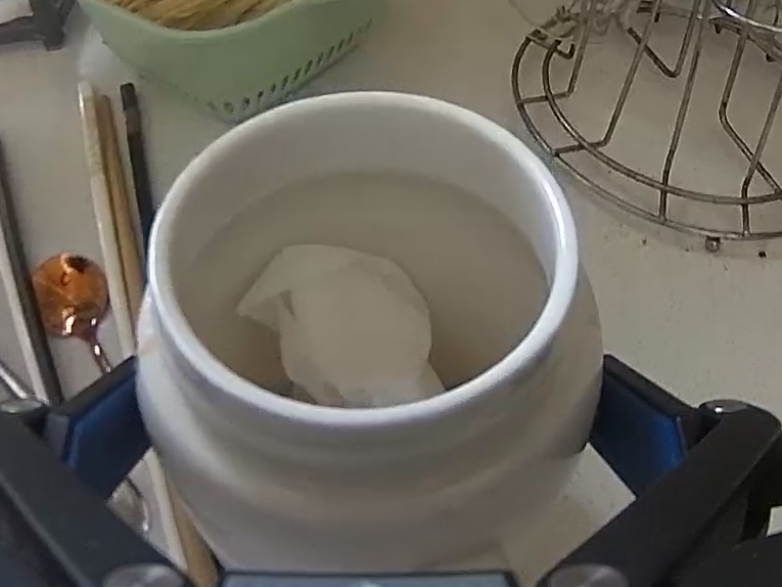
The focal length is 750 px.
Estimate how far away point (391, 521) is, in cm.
8.8
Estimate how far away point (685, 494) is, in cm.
6.8
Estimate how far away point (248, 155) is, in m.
0.119
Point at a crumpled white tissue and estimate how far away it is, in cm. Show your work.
Pixel: (345, 320)
Edges: (276, 339), (428, 309)
Apparent size = √((428 − 276)² + (339 − 309)²) = 155 px
Physical size ≈ 2.6 cm
Distance from the camera = focal length × physical size / apparent size = 750 × 2.6 / 155 = 12.6 cm
